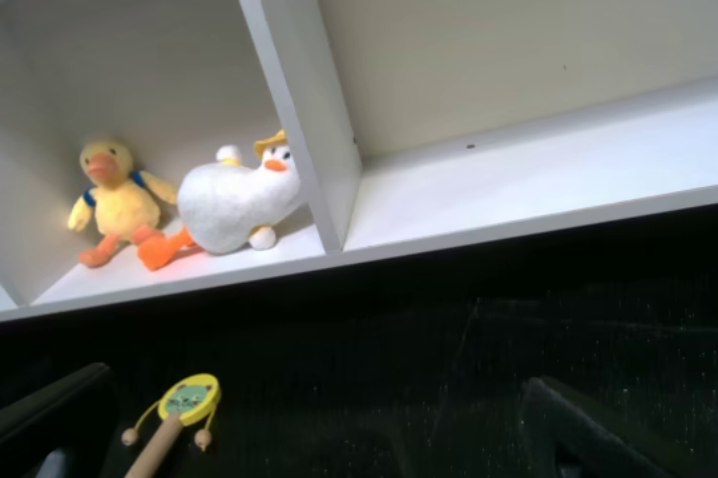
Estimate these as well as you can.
Should someone behind the camera, looking the same way, grab the yellow duck with their right or left hand if they want to reach across their body? right
Suppose the image is rotated 180 degrees. Which of the yellow duck or the rattle would end up nearer the bottom edge? the yellow duck
If the rattle is the target, is a leftward correction in the camera view the wrong move? no
If the items were numbered upward starting from the bottom of the picture, which of the rattle or the yellow duck gets the smaller number? the rattle
Which side of the yellow duck is its near side to the gripper, left or right, as the camera sees it? right
